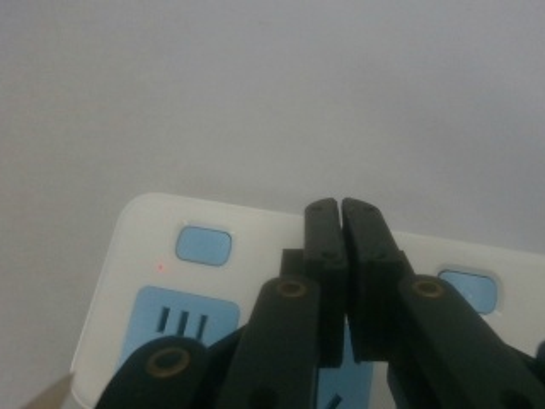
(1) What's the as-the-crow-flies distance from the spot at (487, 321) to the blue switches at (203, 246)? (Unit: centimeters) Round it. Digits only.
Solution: 9
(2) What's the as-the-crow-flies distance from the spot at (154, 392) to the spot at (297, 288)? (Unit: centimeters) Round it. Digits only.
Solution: 3
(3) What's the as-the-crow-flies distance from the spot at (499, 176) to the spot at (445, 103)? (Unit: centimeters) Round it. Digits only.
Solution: 4
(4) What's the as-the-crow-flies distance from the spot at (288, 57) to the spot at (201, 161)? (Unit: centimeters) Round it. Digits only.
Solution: 6
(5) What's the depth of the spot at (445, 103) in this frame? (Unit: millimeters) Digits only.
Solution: 158
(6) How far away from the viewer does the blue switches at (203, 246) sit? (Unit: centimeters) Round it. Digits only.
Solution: 12
